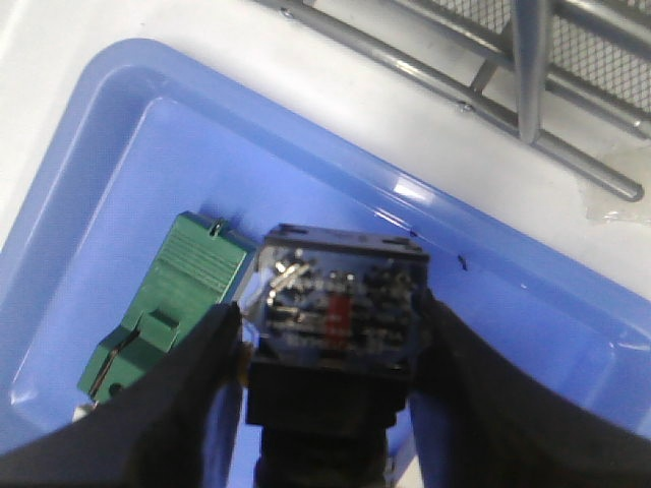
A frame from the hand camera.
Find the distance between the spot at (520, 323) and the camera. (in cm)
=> 26.1 centimetres
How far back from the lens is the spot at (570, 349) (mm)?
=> 257 millimetres
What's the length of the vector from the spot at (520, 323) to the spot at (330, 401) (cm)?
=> 18.6 centimetres
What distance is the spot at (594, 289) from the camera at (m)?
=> 0.229 metres
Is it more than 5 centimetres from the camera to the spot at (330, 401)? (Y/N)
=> Y
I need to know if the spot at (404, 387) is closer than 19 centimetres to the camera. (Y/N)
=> Y
